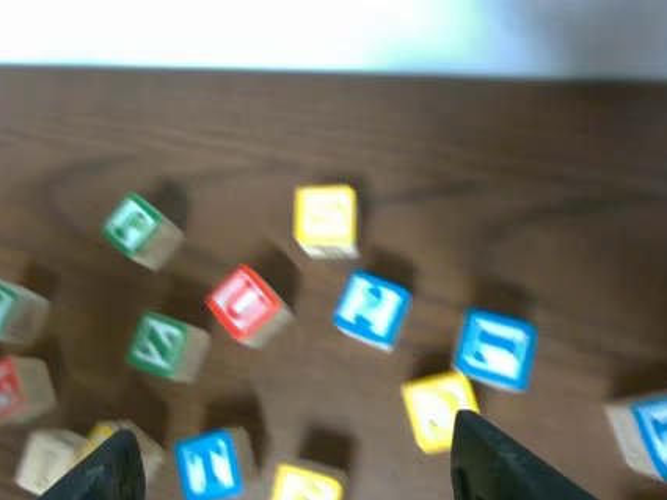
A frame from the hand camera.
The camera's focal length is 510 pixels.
When the gripper slides sideways to push the yellow cube located at column 438, row 394, which side of the gripper leads, right or left, from the camera's view?
Answer:
right
If each half of the frame held a separate inventory, which half's inventory, right or left, would be missing the block located at column 666, row 423?
Answer:
left
If someone crossed the yellow cube located at column 438, row 394 over to the gripper's opposite side, would it move right or left as seen by the camera?
Answer:
left
Cutting the print down the middle and keeping only the right piece, would you still have most of the block located at column 666, row 423?
Answer:
yes
